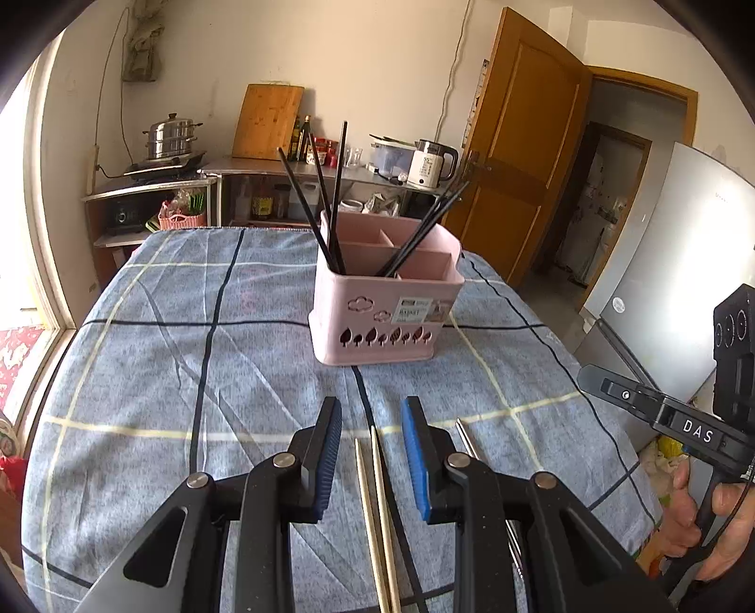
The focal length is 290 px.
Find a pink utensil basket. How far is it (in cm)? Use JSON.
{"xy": [365, 318], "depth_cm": 29.0}
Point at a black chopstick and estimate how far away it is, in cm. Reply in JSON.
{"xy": [389, 269], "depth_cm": 28.9}
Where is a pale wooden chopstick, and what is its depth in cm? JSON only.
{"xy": [376, 450], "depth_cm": 24.2}
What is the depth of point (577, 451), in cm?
27.2
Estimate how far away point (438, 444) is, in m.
0.089
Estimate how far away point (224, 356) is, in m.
0.281
